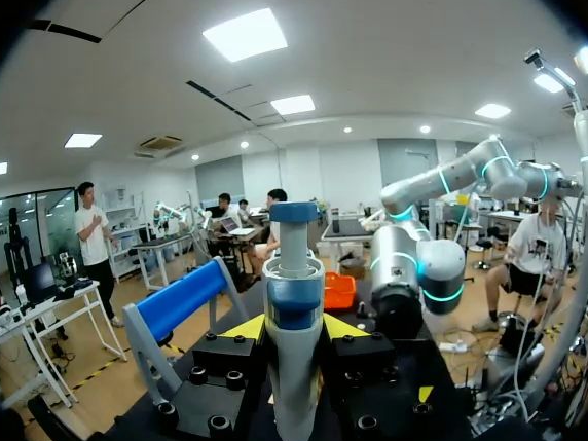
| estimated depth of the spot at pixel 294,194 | 5.5 m |
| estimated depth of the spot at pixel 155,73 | 1.5 m |
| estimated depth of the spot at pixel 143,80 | 1.5 m |
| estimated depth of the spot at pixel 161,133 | 3.1 m |
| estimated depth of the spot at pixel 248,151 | 5.6 m |
